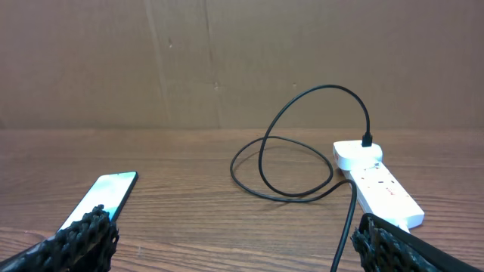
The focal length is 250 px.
side-to-side offset of the phone from fingertips
Give it in centimetres. Left: 22.7 cm
how much further forward from the fingertips to the phone
Give it in centimetres. Around 26.7 cm
